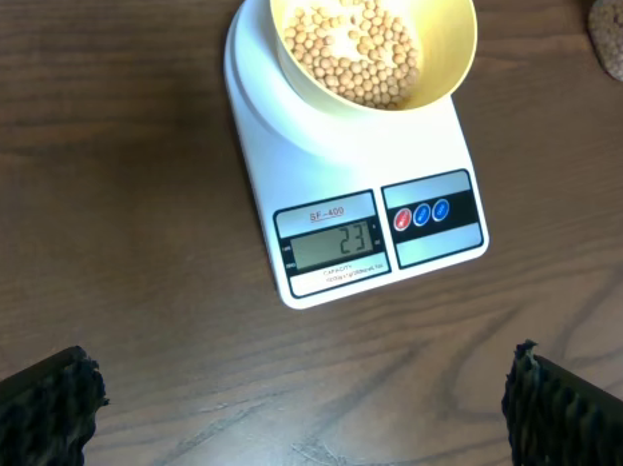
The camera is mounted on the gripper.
Tell me whether the scale seen at 264,144 sits left of the fingers. Answer yes or no.
Answer: Yes.
Does the bowl seen at 451,39 appear on the right-hand side relative to the gripper? Answer yes or no.
Answer: Yes.
Along the approach direction, how far is the bowl seen at 451,39 past the fingertips? Roughly is fine. Tell me briefly.
Answer: Roughly 211 mm ahead of the tips.
Seen from my wrist camera, is the bowl seen at 451,39 above or below my line, and how far? Roughly is fine. Tell me briefly.
Answer: Around 59 mm up, I think.
How far does the scale seen at 264,144 lie from the point of view of this shot? Roughly is fine. Tell me briefly.
Answer: Estimated at 268 mm.
